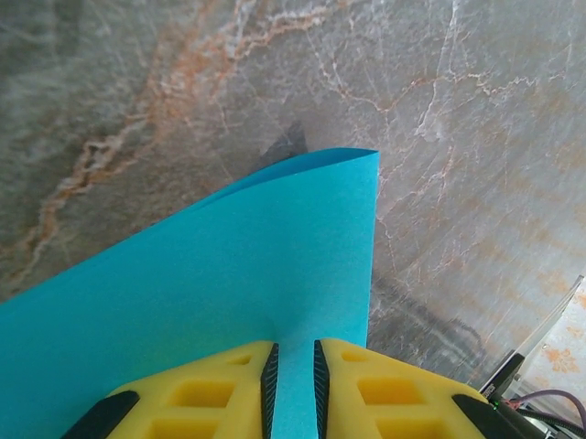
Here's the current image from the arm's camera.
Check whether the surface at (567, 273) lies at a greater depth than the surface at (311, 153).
yes
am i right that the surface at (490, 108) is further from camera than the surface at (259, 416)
yes
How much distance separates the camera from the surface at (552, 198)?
0.209 m
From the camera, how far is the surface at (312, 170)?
0.069 m
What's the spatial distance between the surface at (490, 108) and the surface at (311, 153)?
0.072 m
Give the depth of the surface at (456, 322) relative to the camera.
0.198 m
